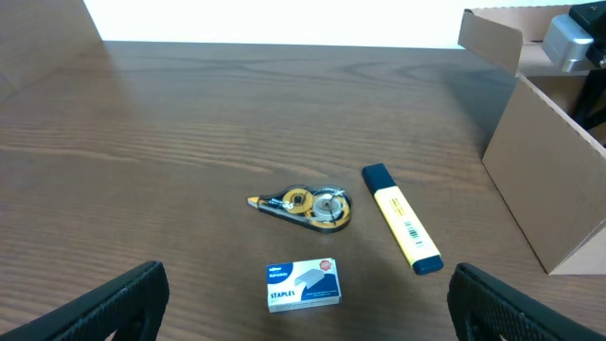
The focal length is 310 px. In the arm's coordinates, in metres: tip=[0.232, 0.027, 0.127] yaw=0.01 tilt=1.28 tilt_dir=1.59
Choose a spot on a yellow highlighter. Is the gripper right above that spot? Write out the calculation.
Yellow highlighter: pixel (421, 254)
Where the gripper would land: below the image
Gap right in the image ≈ 0.087 m
Gap up in the image ≈ 0.085 m
Image right, in the arm's axes = (cos(yaw), sin(yaw)) = (cos(0.01), sin(0.01)) = (1.000, 0.010)
Image up, in the arm's axes = (-sin(yaw), cos(yaw)) = (-0.010, 1.000)
Move = gap right · image right + gap up · image up = 0.087 · (1.000, 0.010) + 0.085 · (-0.010, 1.000) = (0.086, 0.086) m
Goal = tip + move = (0.232, 0.027) + (0.086, 0.086) = (0.318, 0.113) m
Length of the move = √(0.086² + 0.086²) = 0.122 m
Lined up (within 0.02 m)? 0.122 ≥ 0.02, so no
